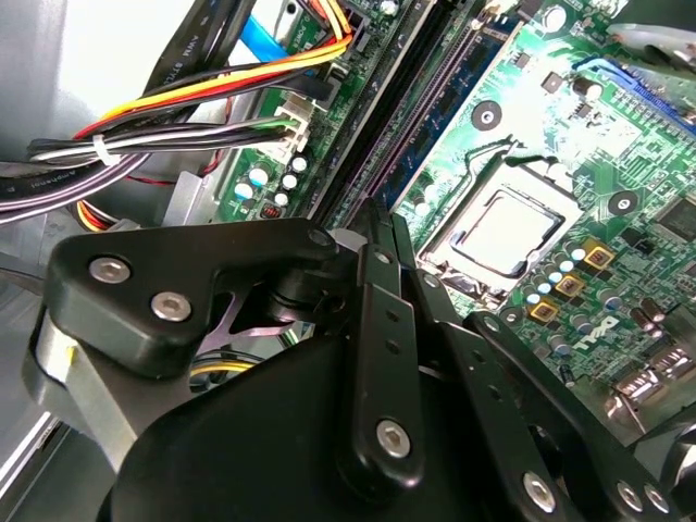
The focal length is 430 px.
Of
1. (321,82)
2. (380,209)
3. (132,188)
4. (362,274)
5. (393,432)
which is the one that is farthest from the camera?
(132,188)

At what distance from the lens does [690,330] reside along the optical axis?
0.211 m

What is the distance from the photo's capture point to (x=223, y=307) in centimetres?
9.6

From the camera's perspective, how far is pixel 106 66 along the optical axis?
18.3cm

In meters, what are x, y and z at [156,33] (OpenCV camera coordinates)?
(-0.078, -0.092, 0.175)

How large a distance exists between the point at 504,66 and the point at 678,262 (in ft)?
0.427

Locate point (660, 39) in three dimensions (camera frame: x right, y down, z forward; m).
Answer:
(0.082, -0.057, 0.111)

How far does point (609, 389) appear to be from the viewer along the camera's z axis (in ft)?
0.811

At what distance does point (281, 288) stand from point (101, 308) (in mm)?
47

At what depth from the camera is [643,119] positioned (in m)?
0.168

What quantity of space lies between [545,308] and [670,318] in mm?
67

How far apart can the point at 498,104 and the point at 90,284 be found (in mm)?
155

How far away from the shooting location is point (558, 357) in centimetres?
23.7

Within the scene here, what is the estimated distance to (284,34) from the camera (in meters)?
0.164

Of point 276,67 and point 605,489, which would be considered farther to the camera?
point 276,67

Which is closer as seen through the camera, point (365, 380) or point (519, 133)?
point (365, 380)

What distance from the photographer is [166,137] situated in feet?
0.418

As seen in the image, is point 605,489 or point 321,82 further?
point 321,82

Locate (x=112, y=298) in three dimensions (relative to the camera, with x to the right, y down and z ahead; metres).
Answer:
(-0.037, 0.006, 0.068)

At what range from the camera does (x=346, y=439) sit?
0.206 ft

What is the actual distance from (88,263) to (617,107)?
186 millimetres

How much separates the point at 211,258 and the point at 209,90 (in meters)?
0.059

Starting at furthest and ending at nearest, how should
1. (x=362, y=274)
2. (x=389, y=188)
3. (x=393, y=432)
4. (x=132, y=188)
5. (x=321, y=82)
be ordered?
(x=132, y=188) → (x=389, y=188) → (x=321, y=82) → (x=362, y=274) → (x=393, y=432)
